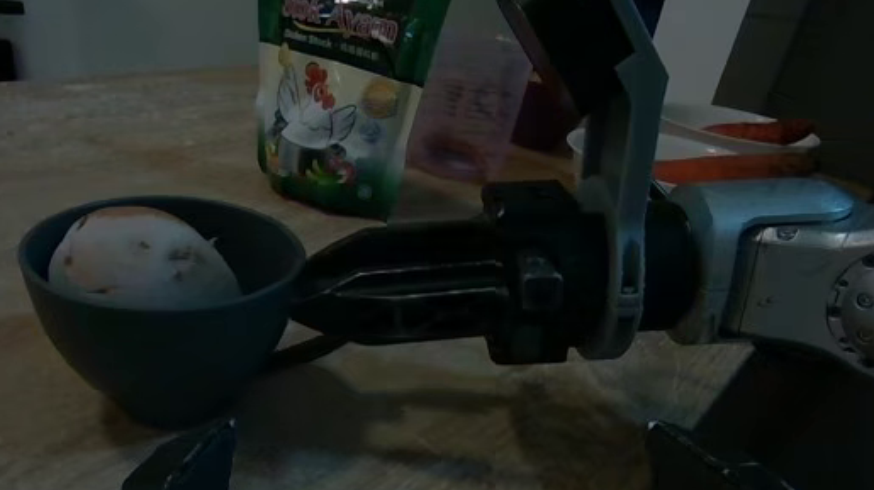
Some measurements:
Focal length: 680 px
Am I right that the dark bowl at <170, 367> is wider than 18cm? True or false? false
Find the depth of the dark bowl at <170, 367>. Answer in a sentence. The estimated depth of the dark bowl at <170, 367> from the camera is 0.221m.
